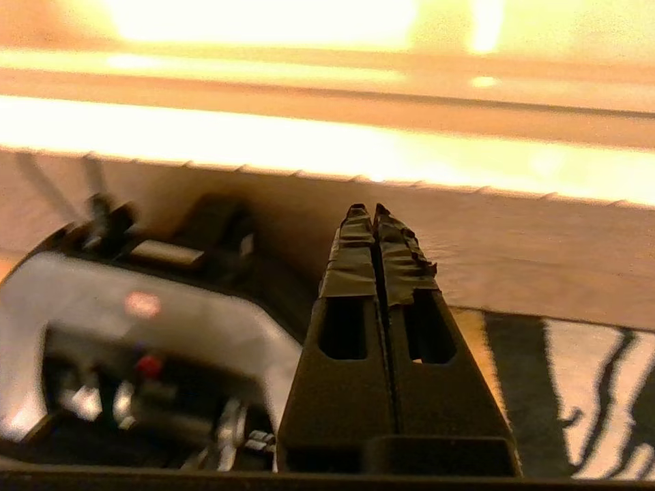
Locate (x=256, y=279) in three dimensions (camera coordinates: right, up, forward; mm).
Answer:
(-76, -36, 468)

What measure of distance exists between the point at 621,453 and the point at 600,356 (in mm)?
209

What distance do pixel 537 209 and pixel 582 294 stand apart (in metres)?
0.148

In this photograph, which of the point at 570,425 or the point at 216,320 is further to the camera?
the point at 570,425

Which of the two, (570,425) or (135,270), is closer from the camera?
(135,270)

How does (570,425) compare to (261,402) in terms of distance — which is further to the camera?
(570,425)

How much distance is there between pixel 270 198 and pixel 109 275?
25.7cm

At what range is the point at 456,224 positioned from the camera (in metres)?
0.605

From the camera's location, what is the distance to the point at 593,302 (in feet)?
2.011

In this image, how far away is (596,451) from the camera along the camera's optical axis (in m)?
0.725

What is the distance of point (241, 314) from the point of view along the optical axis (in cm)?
43.5

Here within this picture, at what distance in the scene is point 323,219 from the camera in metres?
0.642

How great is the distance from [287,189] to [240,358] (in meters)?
0.265

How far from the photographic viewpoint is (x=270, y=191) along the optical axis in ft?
2.098

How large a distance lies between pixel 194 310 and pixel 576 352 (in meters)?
0.558

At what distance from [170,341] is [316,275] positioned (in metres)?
0.263

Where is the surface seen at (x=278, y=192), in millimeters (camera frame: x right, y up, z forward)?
(-71, 76, 637)

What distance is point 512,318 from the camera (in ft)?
2.131

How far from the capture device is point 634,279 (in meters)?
0.585

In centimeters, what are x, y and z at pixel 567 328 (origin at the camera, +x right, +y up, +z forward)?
(35.1, -12.2, 63.8)

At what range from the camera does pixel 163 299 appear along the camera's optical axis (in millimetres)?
449
